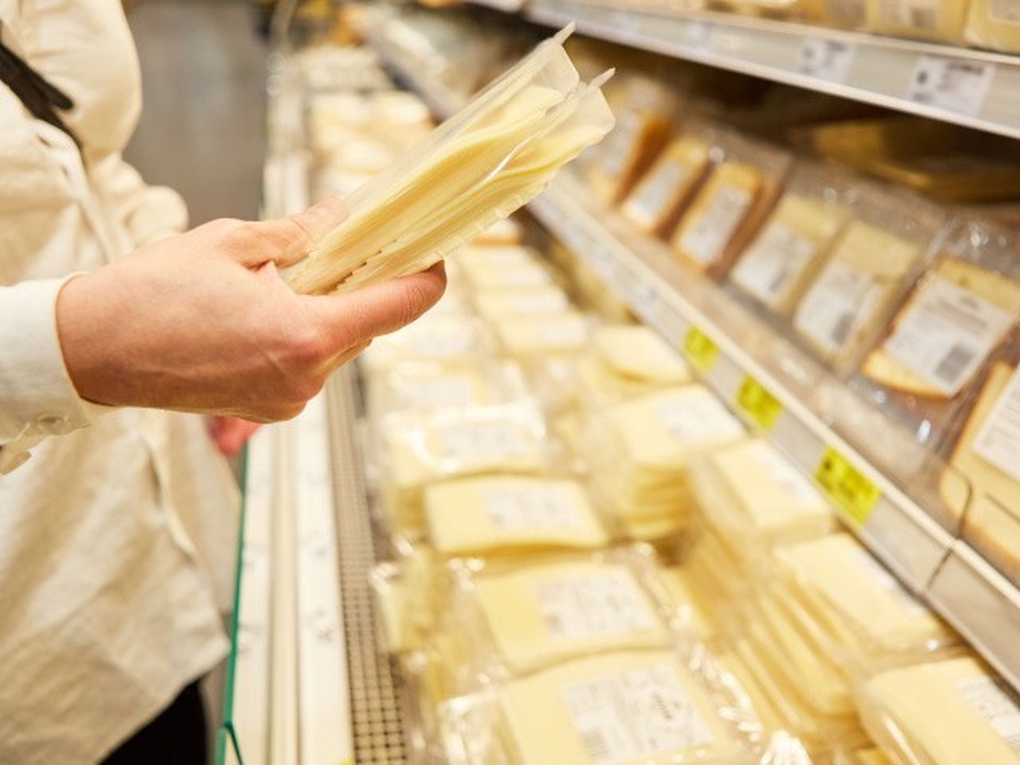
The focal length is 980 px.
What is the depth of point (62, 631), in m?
0.634
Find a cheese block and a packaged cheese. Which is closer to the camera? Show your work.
Cheese block: pixel (566, 612), depth ≈ 68.4 cm
Packaged cheese: pixel (510, 517), depth ≈ 76.6 cm
Depths: 68.4 < 76.6
Answer: cheese block
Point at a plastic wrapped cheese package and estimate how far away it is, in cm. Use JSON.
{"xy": [464, 176], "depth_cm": 47.4}
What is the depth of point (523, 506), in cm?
78.2
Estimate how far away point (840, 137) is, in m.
0.991
